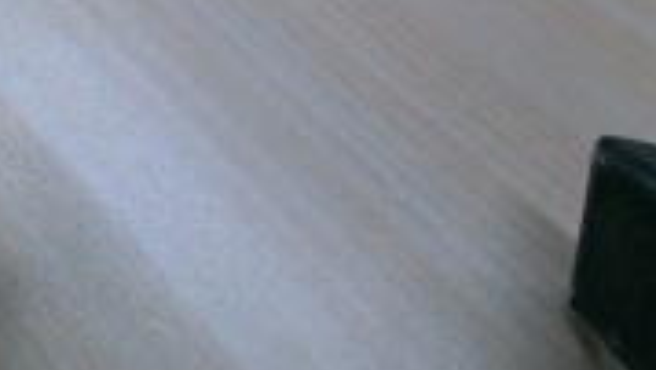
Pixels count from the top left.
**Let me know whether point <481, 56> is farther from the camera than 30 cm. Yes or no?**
no

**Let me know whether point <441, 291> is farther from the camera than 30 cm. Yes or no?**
no

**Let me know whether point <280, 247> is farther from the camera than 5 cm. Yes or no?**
yes

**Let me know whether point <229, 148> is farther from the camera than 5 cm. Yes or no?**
yes

